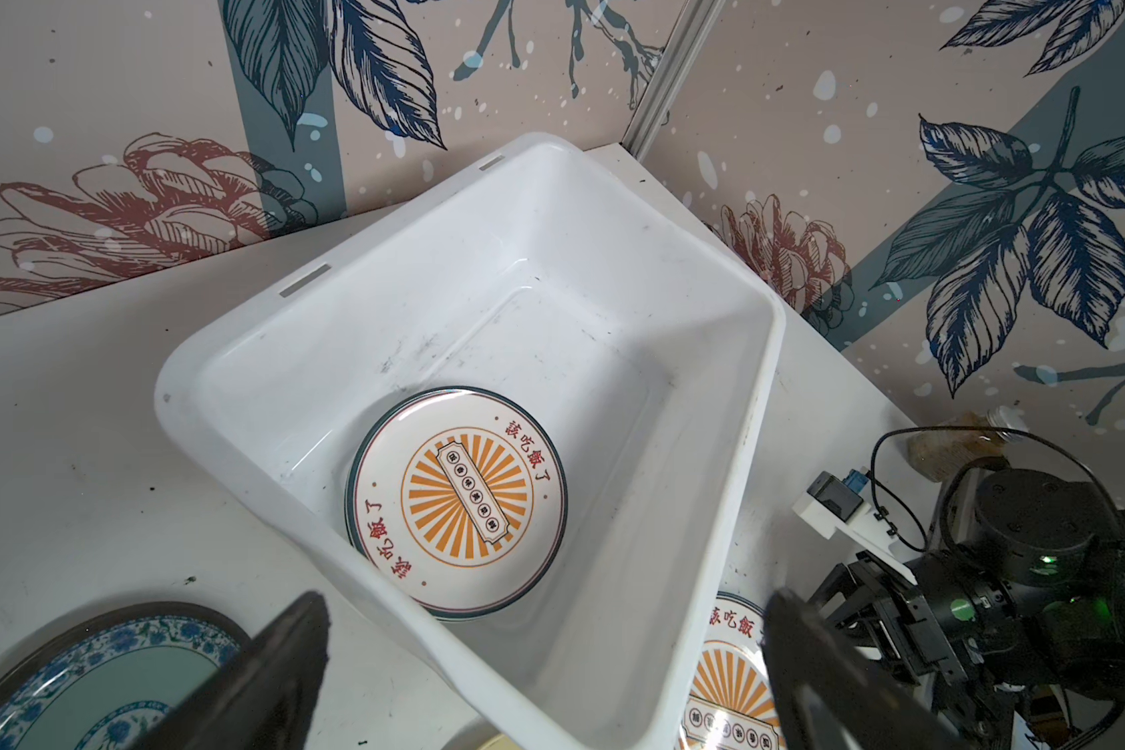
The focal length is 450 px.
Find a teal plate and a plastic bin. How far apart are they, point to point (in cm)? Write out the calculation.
Teal plate: at (95, 689), depth ~ 26.3 cm
Plastic bin: at (527, 286), depth ~ 55.6 cm
Gap in the image plane ~ 35.6 cm
Depth gap = 55.6 - 26.3 = 29.3 cm
Distance = sqrt(gap in the image plane**2 + depth gap**2) = sqrt(35.6**2 + 29.3**2) = 46.1 cm
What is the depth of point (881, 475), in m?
0.58
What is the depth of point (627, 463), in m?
0.47
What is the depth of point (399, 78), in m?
0.47
